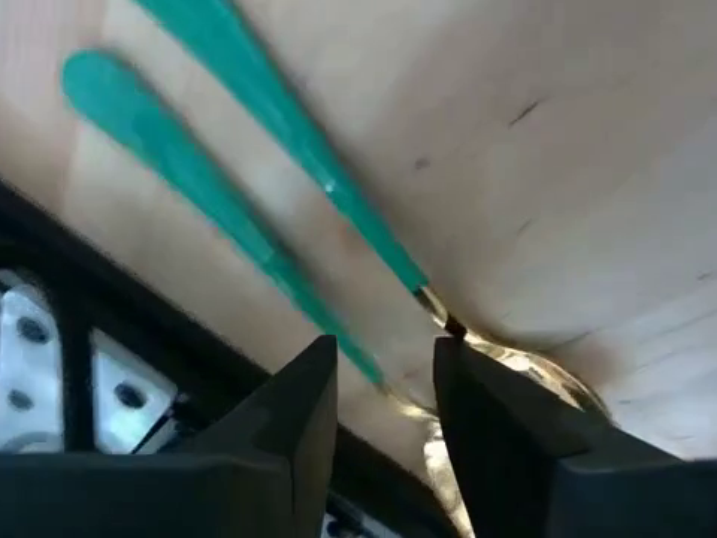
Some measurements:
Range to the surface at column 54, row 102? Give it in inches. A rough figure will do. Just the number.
4

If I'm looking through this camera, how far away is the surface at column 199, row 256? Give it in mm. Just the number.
125

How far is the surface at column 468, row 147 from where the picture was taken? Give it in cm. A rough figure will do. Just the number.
9

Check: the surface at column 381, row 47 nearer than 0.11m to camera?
Yes.

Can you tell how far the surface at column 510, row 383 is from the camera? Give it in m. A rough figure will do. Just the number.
0.08

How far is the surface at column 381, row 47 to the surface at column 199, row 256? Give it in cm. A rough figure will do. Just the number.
7

